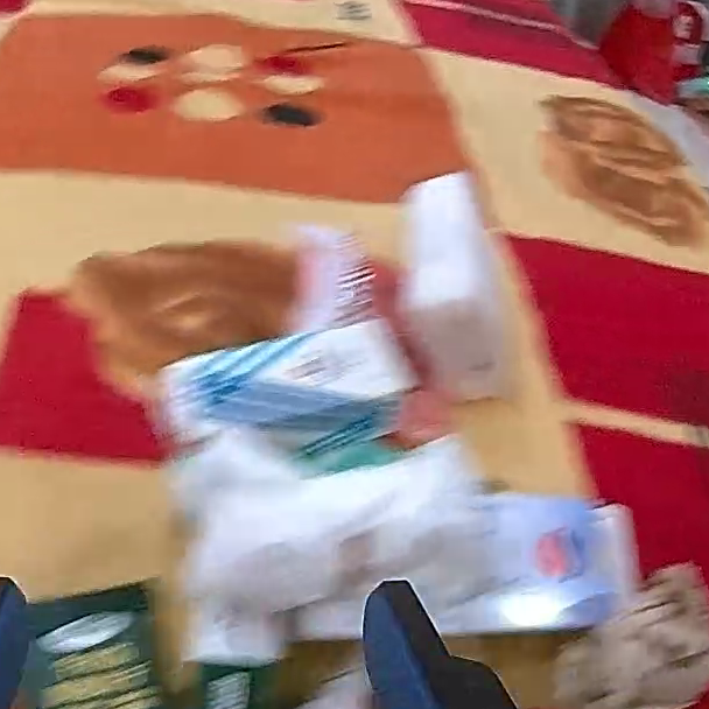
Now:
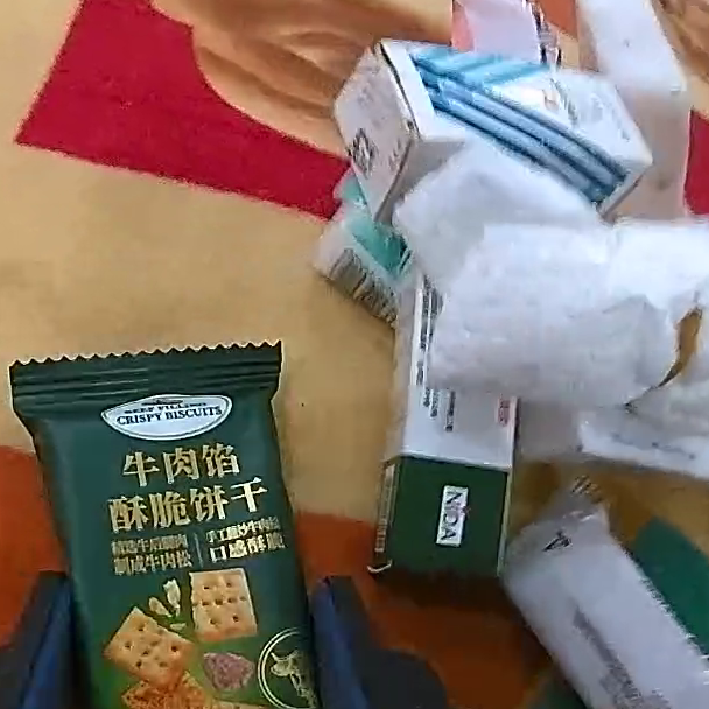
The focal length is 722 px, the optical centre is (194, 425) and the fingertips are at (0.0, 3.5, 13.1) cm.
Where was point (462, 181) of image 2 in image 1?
[210, 463]
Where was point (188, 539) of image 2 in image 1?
[94, 705]
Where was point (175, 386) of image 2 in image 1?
[81, 616]
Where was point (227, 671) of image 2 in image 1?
out of view
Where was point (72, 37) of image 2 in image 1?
[5, 347]
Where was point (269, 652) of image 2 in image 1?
out of view
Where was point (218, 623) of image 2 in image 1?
out of view
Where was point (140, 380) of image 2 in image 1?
[59, 615]
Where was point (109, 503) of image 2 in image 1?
[42, 690]
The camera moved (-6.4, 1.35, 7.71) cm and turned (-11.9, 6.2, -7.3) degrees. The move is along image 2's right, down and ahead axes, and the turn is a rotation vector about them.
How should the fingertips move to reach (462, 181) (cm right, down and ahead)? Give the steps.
Same point in image 1: (210, 463)
Lens distortion: too large to triangulate
Estimated depth ≈ 11.7 cm
Right of the camera ≈ 4.8 cm
Down from the camera ≈ -4.3 cm
Offset = (right, down, depth) − fingertips = (4.8, -4.3, 11.7) − (0.0, 3.5, 13.1) = (4.8, -7.8, -1.4) cm
If I closed now, would that point be between the fingertips? no
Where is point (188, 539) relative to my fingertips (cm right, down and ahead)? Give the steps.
Same point in image 1: (94, 705)
Lens distortion: too large to triangulate
Estimated depth ≈ 12.0 cm
Right of the camera = (x − centre x) × depth ÷ focal length = (188 − 194) × 12.0 ÷ 722 = -0.1 cm
Down from the camera = (y − centre y) × depth ÷ focal length = (539 − 425) × 12.0 ÷ 722 = 1.9 cm
Offset = (right, down, depth) − fingertips = (-0.1, 1.9, 12.0) − (0.0, 3.5, 13.1) = (-0.1, -1.6, -1.1) cm
If I closed now, would that point be between the fingertips? maybe
